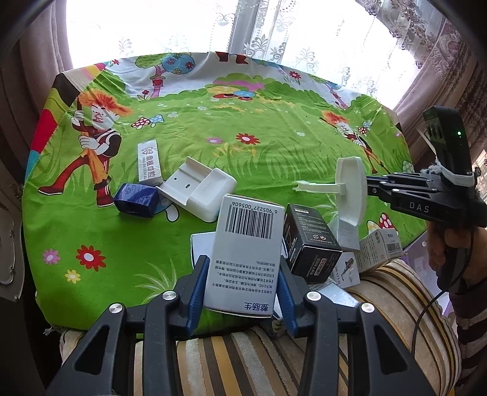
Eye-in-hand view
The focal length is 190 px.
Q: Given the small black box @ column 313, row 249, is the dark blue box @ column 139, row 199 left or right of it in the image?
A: Left
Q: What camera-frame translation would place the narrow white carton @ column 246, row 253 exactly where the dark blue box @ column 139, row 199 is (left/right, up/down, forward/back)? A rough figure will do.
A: Left by 113 mm, then up by 35 mm, then forward by 82 mm
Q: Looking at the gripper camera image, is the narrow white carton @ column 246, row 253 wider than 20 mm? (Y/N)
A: Y
